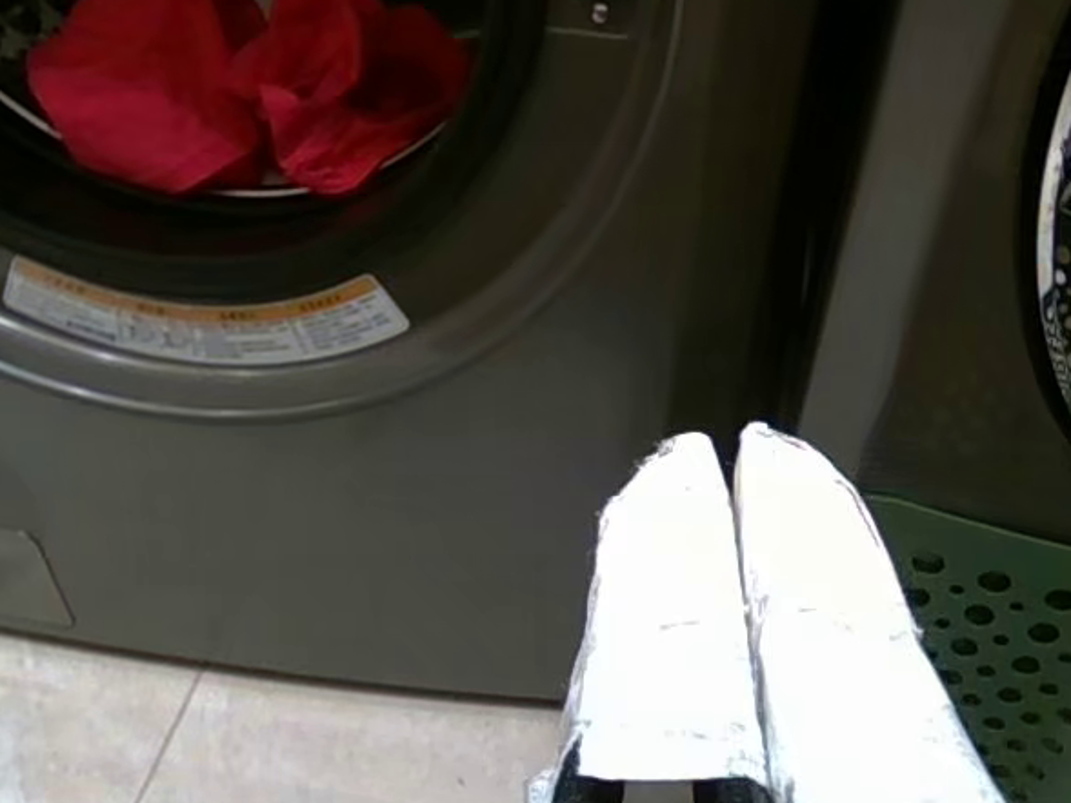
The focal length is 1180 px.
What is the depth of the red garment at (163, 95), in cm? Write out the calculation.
Actual size ≈ 14.1 cm
Endpoints: (92, 167), (255, 4)
Apparent size = √((255 − 92)² + (167 − 4)²) = 231 px
Distance = focal length × actual size ÷ apparent size = 1180 × 14.1 ÷ 231 = 72.0 cm
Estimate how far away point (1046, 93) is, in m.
0.485
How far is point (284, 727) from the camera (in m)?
0.906
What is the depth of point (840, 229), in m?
0.583
